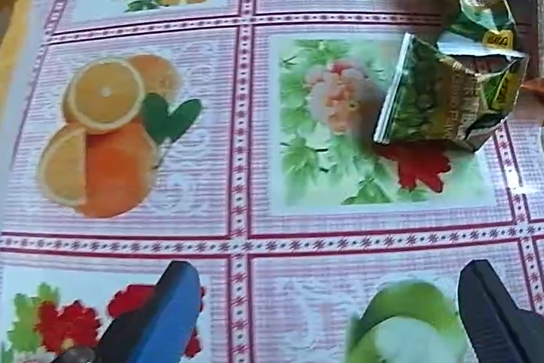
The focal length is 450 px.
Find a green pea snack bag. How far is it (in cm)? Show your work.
Location: (439, 96)
Endpoints: (389, 87), (509, 112)
Size in pixels = √((509 - 389)² + (112 - 87)²) = 123 px
Real size ≈ 5.4 cm
Distance = focal length × real size / size in pixels = 450 × 5.4 / 123 = 19.8 cm
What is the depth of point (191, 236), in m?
0.17
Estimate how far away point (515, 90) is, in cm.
18.7
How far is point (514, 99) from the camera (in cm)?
18.5
